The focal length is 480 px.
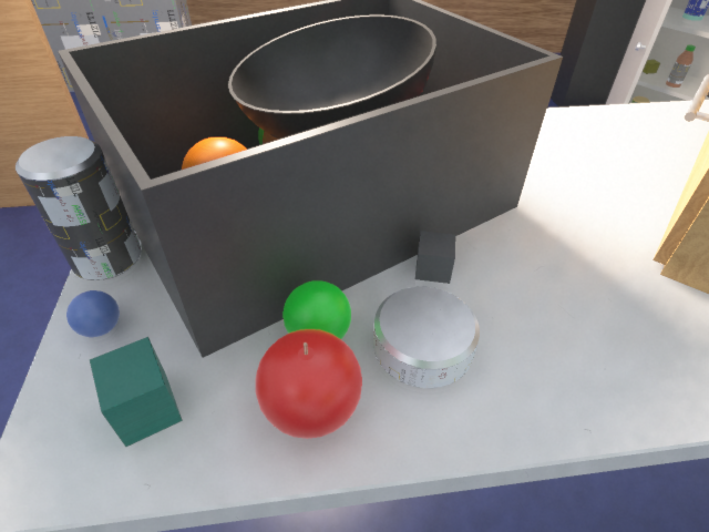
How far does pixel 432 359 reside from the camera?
0.361 metres

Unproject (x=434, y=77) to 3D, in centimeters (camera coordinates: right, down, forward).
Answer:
(9.6, -22.6, 57.6)

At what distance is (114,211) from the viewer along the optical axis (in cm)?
43.5

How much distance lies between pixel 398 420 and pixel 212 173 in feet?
0.730

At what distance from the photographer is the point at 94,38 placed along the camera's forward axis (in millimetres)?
2196

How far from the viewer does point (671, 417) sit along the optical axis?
367mm

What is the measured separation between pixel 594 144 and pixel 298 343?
53.9cm

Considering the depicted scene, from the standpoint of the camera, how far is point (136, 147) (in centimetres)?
52.3

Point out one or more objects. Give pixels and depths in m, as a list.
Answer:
- ball (93, 314): 0.393 m
- block (134, 391): 0.322 m
- bowl (332, 72): 0.537 m

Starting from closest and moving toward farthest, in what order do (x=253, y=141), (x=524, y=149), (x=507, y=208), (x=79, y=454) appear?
(x=79, y=454), (x=524, y=149), (x=507, y=208), (x=253, y=141)

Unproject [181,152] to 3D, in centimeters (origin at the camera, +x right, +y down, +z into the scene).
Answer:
(-20.0, -13.1, 55.5)

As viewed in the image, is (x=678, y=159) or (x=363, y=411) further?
(x=678, y=159)

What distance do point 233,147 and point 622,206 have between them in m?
0.442

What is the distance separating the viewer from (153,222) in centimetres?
30.1

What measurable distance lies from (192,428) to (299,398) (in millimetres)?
105

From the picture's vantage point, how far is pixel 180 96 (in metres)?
0.517

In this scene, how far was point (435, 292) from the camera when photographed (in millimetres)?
411

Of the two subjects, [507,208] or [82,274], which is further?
[507,208]
